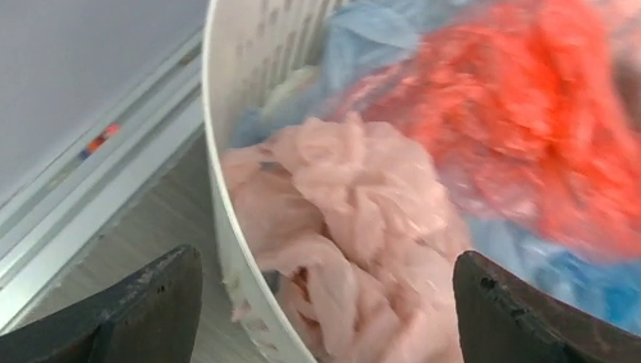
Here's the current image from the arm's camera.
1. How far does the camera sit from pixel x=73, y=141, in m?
about 0.500 meters
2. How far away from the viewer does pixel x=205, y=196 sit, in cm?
about 49.3 centimeters
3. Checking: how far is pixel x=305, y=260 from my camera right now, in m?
about 0.259 meters
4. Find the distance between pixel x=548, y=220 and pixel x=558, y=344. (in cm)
about 27.4 centimeters
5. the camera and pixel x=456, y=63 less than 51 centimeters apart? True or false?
true
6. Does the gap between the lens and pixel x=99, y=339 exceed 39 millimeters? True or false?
true
